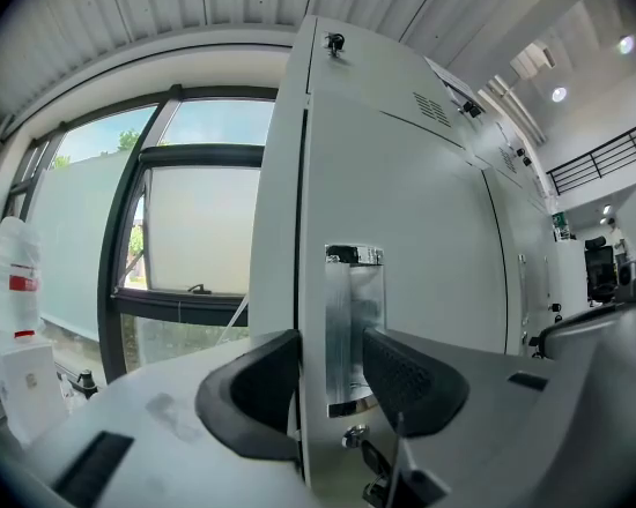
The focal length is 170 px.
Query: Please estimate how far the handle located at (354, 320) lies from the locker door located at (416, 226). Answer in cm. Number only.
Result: 8.9
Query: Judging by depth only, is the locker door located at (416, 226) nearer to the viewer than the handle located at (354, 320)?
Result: no
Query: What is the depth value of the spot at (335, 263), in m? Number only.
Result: 0.109
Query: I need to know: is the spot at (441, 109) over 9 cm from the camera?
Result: yes
